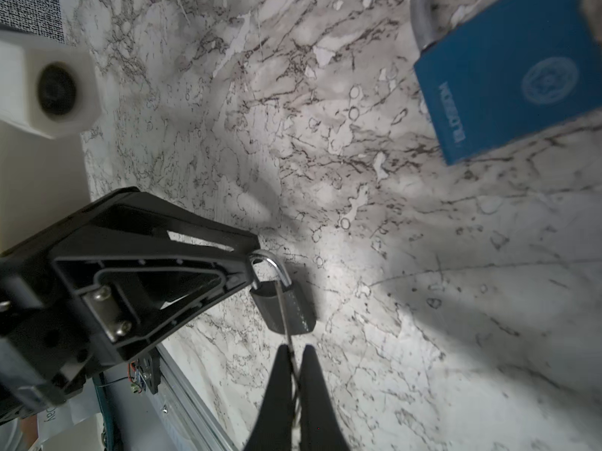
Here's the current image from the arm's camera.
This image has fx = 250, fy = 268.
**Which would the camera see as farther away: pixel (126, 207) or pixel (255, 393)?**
pixel (255, 393)

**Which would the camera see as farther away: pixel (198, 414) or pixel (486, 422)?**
pixel (198, 414)

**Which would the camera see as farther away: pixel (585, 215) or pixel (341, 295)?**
pixel (341, 295)

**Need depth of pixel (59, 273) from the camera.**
roughly 10 cm

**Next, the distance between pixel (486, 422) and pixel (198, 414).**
roughly 29 cm

